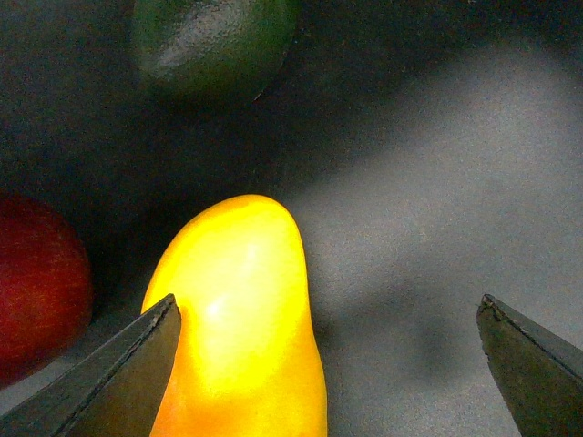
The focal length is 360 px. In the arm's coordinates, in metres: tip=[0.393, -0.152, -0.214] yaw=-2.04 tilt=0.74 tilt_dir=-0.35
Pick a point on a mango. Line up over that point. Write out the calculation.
Mango: pixel (240, 320)
Going straight down, the gripper lands at: (323, 303)
Offset right in the image: about -0.022 m
Offset up in the image: about -0.005 m
Image right, in the arm's axes = (cos(yaw), sin(yaw)) = (cos(-2.04), sin(-2.04)) = (-0.452, -0.892)
Image up, in the arm's axes = (-sin(yaw), cos(yaw)) = (0.892, -0.452)
Move = offset right * image right + offset up * image up = -0.022 * (-0.452, -0.892) + (-0.005) * (0.892, -0.452) = (0.005, 0.022) m
Target = tip + move = (0.393, -0.152) + (0.005, 0.022) = (0.398, -0.130) m
Length of the move = sqrt(0.005^2 + 0.022^2) = 0.023 m
Lined up already (within 0.02 m)? 0.023 >= 0.02, so no
